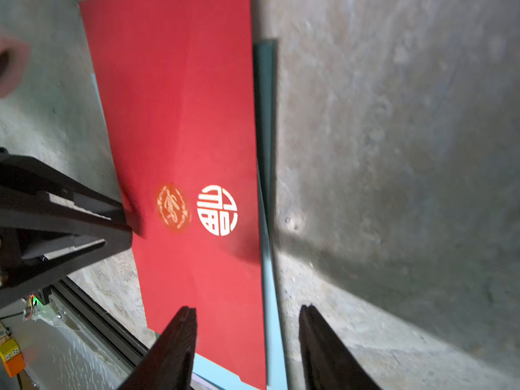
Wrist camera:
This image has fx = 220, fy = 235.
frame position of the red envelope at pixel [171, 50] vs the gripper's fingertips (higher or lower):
higher
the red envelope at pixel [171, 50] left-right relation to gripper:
left
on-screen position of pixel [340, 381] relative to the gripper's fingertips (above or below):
below
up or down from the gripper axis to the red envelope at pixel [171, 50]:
up
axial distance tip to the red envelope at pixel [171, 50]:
62 mm
